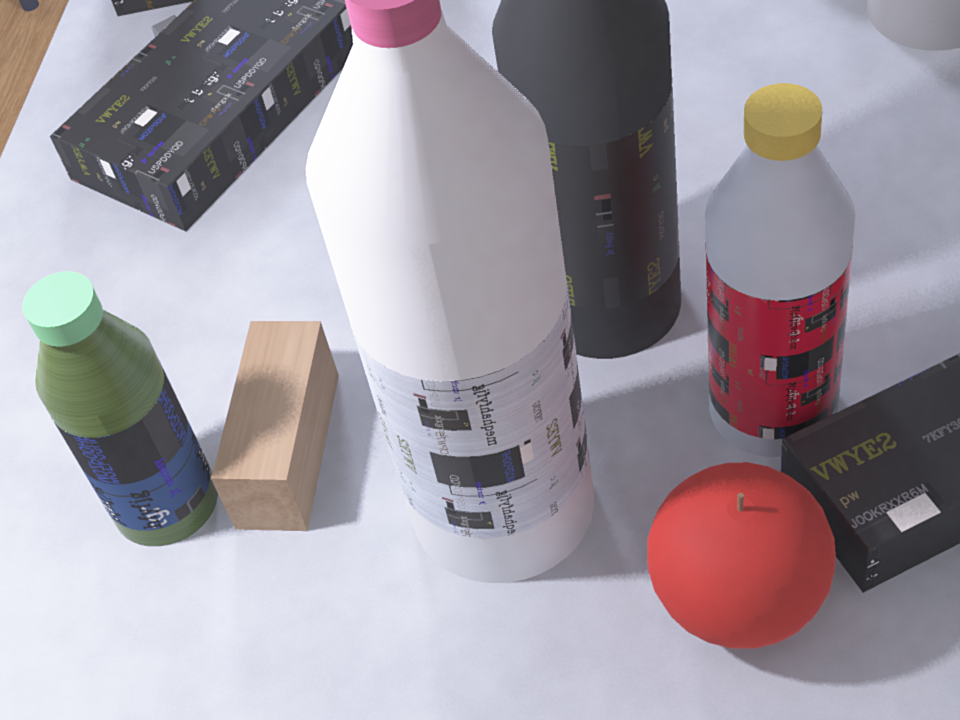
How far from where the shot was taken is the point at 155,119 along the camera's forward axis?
883 millimetres

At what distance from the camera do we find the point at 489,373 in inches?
23.21

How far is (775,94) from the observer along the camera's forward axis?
605 millimetres

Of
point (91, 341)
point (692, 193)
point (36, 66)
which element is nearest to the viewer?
point (91, 341)

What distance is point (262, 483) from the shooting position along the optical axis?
712mm

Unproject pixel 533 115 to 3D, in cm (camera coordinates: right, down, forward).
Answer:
(1.9, -8.7, 55.1)

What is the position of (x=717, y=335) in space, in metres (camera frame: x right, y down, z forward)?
(0.106, -0.011, 0.688)

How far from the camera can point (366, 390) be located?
0.790 meters

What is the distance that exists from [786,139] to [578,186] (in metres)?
0.119

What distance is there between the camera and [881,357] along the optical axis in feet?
2.496

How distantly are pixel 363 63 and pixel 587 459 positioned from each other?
0.823 feet

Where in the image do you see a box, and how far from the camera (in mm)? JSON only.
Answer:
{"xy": [203, 102], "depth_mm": 886}

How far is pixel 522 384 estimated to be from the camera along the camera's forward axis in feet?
1.979

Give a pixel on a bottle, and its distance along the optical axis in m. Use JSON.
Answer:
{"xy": [456, 291], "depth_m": 0.549}

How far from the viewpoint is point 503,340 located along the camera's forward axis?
1.898 feet

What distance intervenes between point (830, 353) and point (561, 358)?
0.139 meters

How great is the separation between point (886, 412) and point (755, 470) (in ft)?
0.276

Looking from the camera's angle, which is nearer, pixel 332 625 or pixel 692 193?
pixel 332 625
